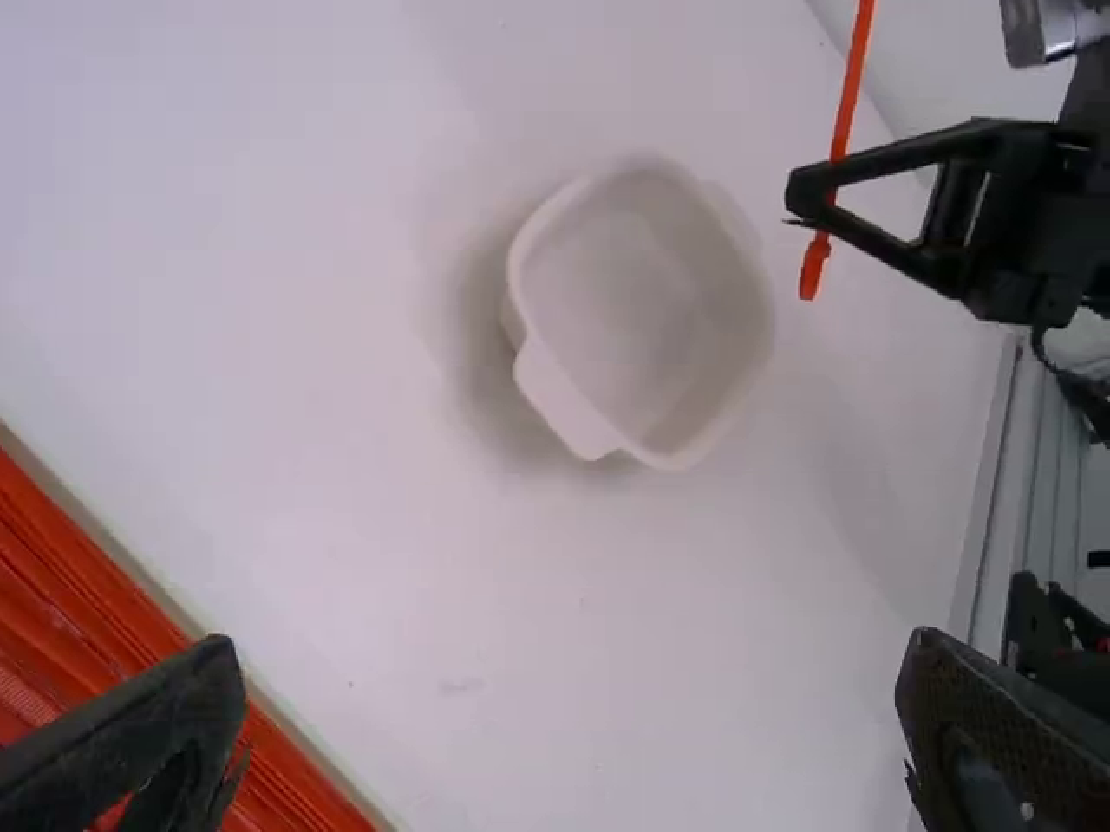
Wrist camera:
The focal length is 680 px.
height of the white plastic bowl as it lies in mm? about 43mm
